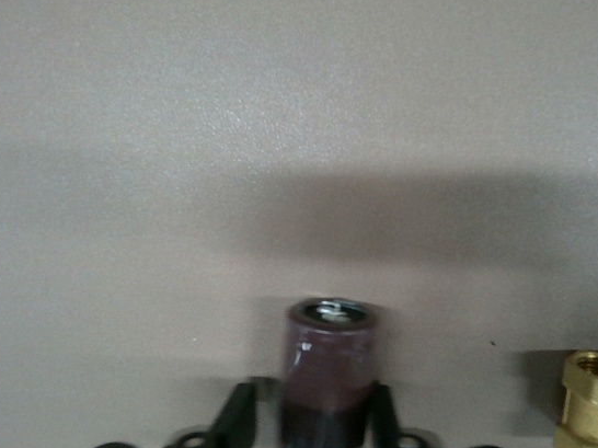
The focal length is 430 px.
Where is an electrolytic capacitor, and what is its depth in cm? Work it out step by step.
Pixel: (330, 364)
Edges: (283, 397), (367, 404)
Span in pixels = √((367 - 283)² + (404 - 397)²) = 84 px
Physical span ≈ 2.8 cm
Depth = focal length · physical span / span in pixels = 430 · 2.8 / 84 = 14.3 cm
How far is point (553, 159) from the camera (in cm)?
13.9
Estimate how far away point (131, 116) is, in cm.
14.5
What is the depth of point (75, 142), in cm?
14.8
